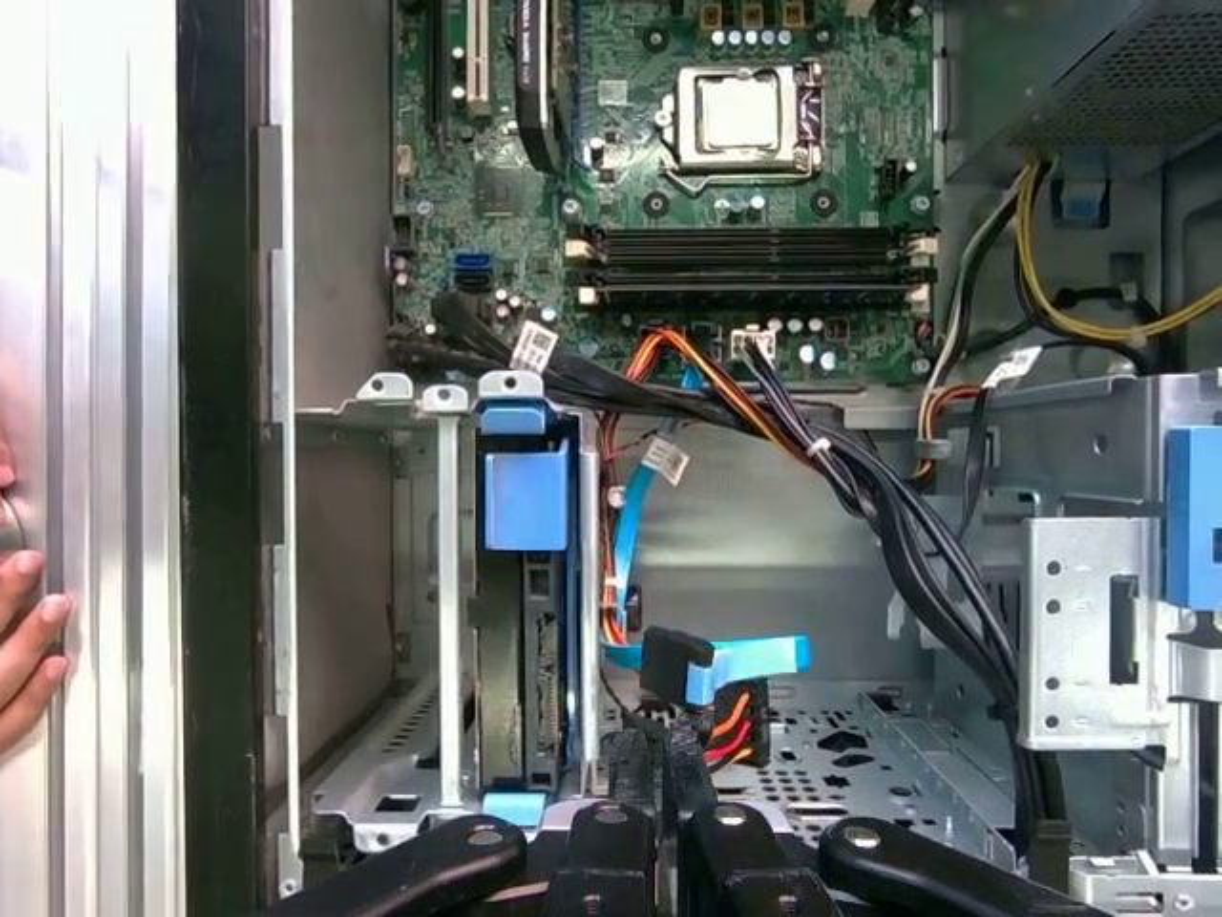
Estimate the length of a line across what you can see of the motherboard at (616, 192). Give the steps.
Physical size ~ 24.5 cm
Edge pixels: (394, 192), (934, 192)
Apparent size = 934 - 394 = 540 px
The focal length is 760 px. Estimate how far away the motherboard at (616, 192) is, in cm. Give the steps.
Distance from the camera = focal length * physical size / apparent size = 760 * 24.5 / 540 = 34.5 cm
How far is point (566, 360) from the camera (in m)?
0.275
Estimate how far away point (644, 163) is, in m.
0.341
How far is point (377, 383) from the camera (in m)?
0.205
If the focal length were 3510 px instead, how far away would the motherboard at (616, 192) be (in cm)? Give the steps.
Distance from the camera = focal length * physical size / apparent size = 3510 * 24.5 / 540 = 159.2 cm
